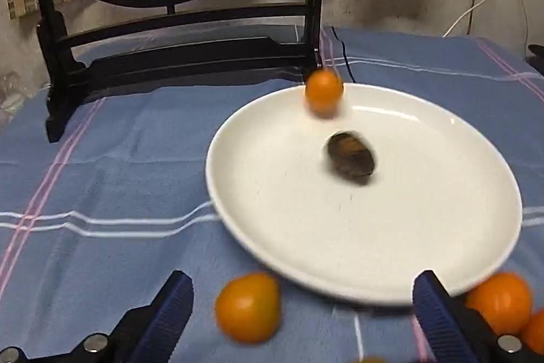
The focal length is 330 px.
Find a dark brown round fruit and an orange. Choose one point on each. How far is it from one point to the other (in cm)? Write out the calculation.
Dark brown round fruit: at (352, 159), depth: about 25.1 cm
Orange: at (324, 93), depth: about 31.1 cm
Gap in the image plane: about 7.2 cm
Depth gap = 31.1 - 25.1 = 6.0 cm
Total distance = sqrt(gap in the image plane^2 + depth gap^2) = sqrt(7.2^2 + 6.0^2) = 9.4 cm
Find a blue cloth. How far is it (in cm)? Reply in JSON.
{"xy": [90, 169], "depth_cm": 28.2}
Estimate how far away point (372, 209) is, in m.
0.252
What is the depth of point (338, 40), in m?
0.530
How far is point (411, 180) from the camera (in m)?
0.278
